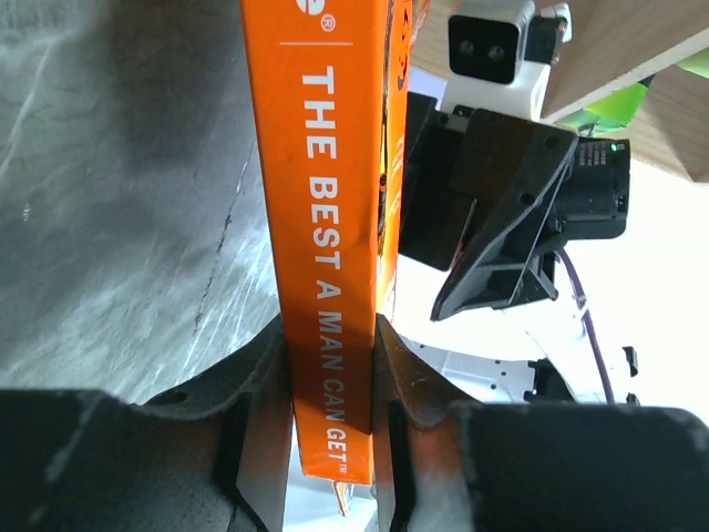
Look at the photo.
Between the surface at (428, 467) and the surface at (687, 166), which is nearer the lens?
=> surface at (428, 467)
If I'm looking through this camera, how far away is the surface at (247, 119)? Measure in meters. Digits only.
=> 0.198
The surface at (191, 303) and the surface at (447, 60): which one is nearer to the camera?
=> surface at (191, 303)
Which is closer: the surface at (141, 359), the surface at (79, 167)?
=> surface at (79, 167)
